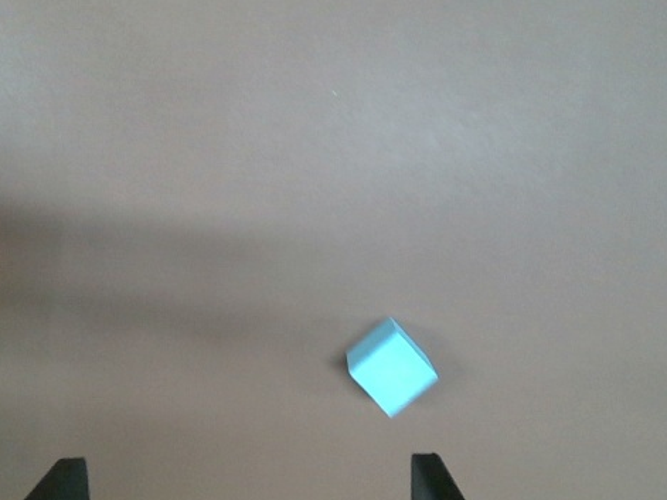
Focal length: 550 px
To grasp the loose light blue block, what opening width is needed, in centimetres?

About 6.5 centimetres, judging by the image.

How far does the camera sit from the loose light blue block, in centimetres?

It's roughly 51.4 centimetres from the lens.

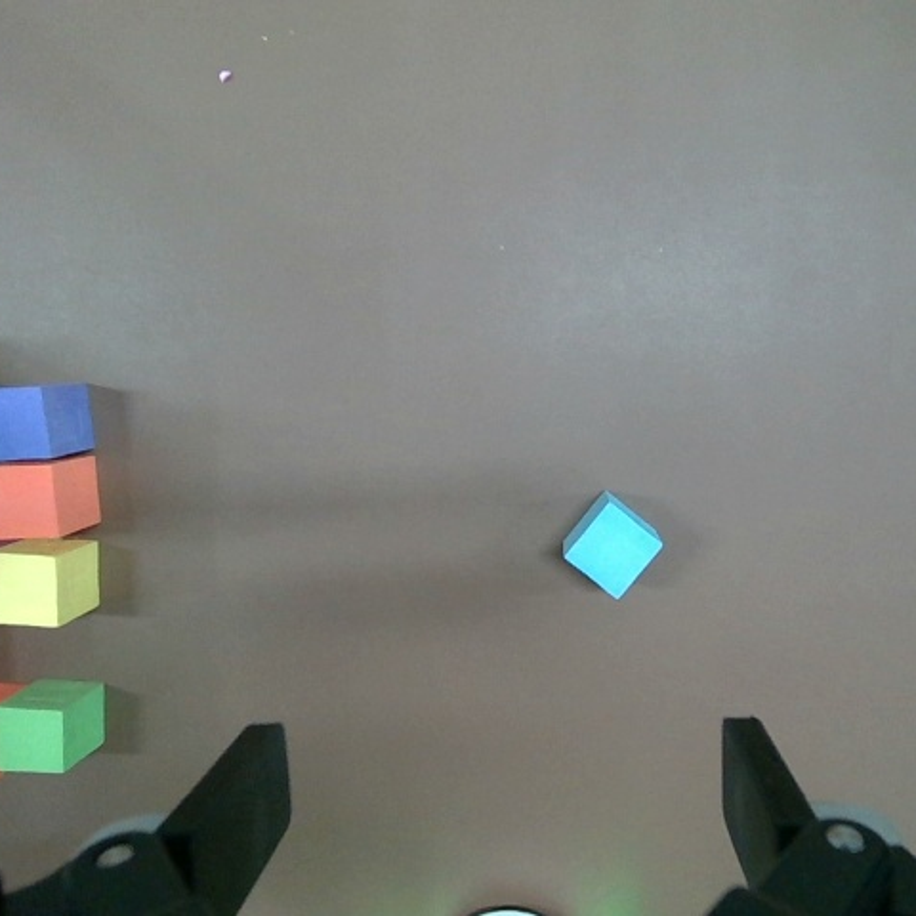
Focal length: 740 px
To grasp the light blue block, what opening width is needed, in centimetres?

About 6.8 centimetres, judging by the image.

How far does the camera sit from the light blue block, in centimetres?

It's roughly 61.0 centimetres from the lens.

